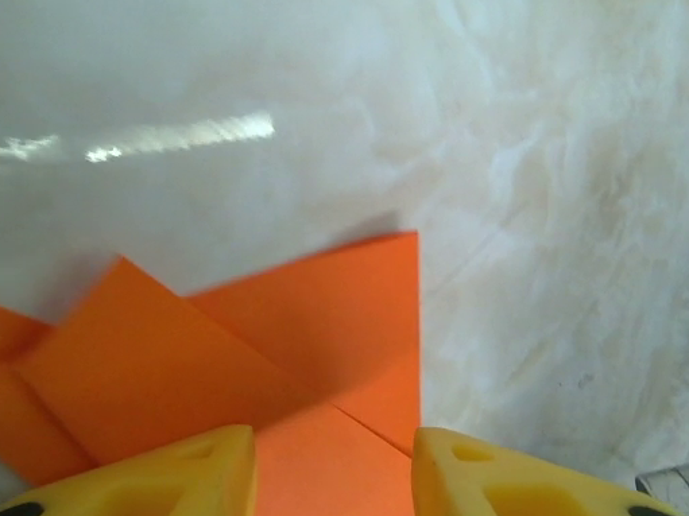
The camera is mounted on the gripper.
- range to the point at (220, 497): 7 centimeters
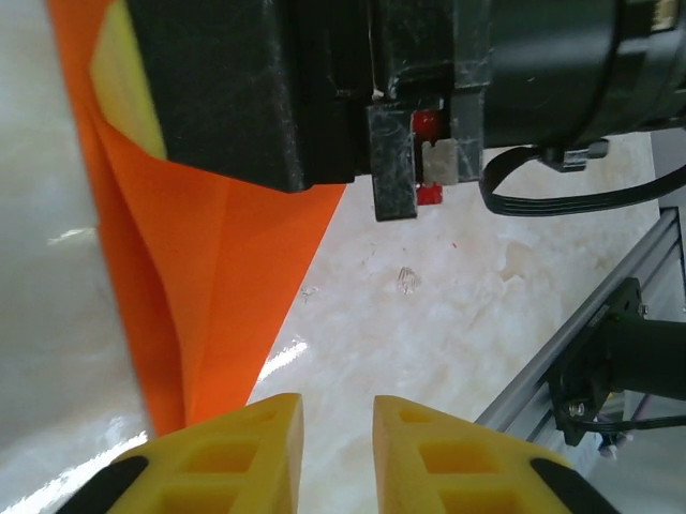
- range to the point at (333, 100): 9 centimeters
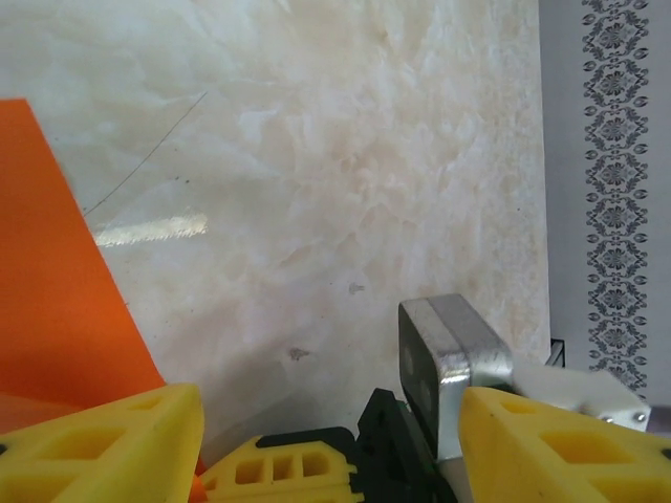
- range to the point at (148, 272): 14 centimeters
